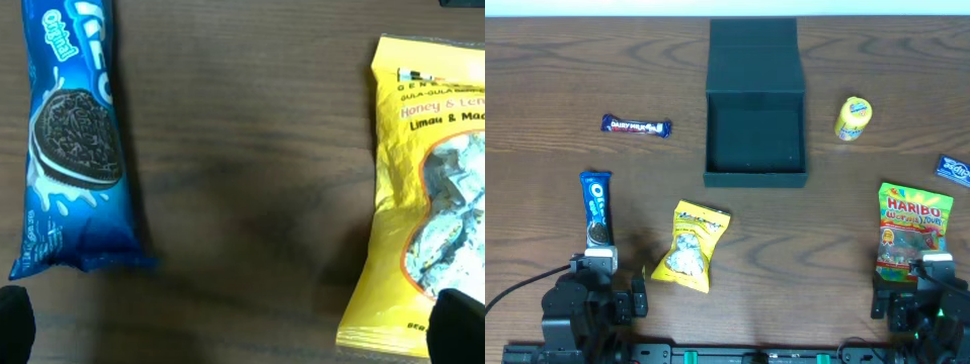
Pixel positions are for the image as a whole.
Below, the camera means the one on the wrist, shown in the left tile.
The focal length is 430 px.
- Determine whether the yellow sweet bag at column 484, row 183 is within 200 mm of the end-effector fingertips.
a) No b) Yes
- b
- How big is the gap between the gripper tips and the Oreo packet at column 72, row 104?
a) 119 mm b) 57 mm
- a
